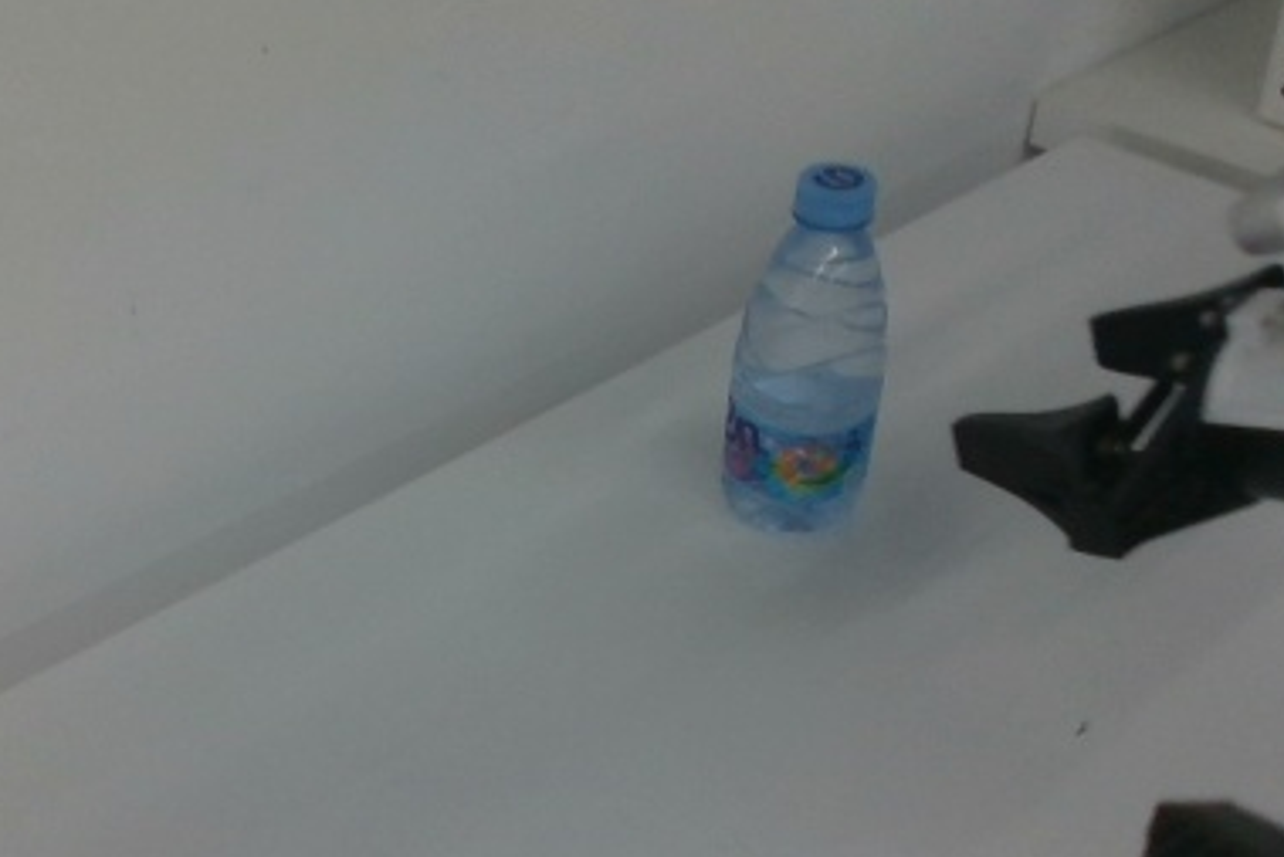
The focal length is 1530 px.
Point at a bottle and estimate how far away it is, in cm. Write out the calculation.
Location: (808, 384)
Edges: (789, 528), (832, 165)
Size in pixels = √((832 − 789)² + (528 − 165)²) = 366 px
Physical size ≈ 16.3 cm
Depth = focal length × physical size / size in pixels = 1530 × 16.3 / 366 = 68.1 cm
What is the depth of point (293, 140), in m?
0.667
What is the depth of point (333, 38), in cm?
65.3
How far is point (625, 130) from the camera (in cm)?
80.0
